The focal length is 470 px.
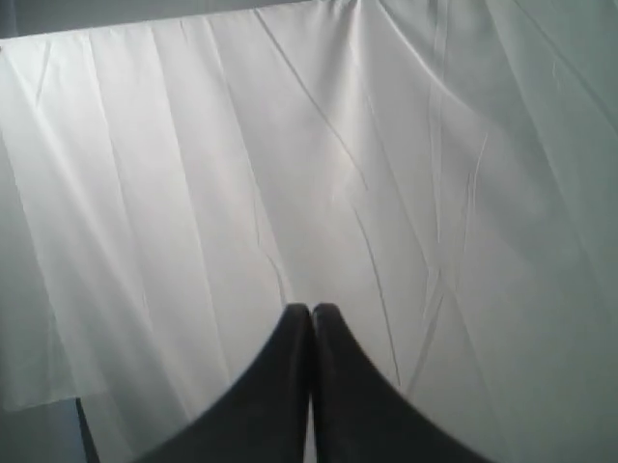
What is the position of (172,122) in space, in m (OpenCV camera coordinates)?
(-0.230, -0.150, 0.812)

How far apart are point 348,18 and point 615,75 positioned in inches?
18.91

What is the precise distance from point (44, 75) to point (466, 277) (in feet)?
2.585

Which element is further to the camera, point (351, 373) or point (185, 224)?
point (185, 224)

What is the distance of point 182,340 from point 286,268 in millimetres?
198

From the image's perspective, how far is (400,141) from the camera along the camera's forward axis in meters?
0.810

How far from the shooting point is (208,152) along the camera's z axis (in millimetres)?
802

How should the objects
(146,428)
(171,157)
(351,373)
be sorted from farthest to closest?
1. (171,157)
2. (146,428)
3. (351,373)

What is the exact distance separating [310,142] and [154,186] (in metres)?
0.272

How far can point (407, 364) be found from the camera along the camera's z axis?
29.29 inches

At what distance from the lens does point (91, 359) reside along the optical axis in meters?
0.753

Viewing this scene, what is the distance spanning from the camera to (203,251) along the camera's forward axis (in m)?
0.775

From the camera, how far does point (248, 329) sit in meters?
0.751

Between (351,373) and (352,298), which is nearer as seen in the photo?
(351,373)

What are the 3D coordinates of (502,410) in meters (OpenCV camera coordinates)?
(0.298, 0.307, 0.734)

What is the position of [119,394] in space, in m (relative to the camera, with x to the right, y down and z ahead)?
(-0.290, 0.285, 0.740)

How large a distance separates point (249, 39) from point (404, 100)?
290 mm

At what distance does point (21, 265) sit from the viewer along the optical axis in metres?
0.780

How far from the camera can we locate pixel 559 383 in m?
0.744

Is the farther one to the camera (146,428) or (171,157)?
(171,157)

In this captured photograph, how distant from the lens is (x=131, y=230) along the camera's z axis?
0.782 metres

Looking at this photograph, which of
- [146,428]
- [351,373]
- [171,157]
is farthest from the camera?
[171,157]

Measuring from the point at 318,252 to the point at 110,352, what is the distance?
0.362 metres
